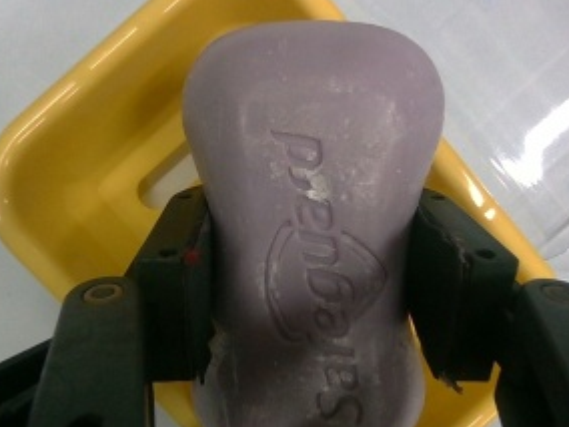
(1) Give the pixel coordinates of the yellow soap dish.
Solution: (57, 167)
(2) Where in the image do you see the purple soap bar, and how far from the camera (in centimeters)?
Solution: (313, 215), 7.1 cm
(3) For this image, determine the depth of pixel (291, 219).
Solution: Pixel (291, 219) sits 7.1 cm from the camera.
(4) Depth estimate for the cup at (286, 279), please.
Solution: The camera can't see the cup from here.
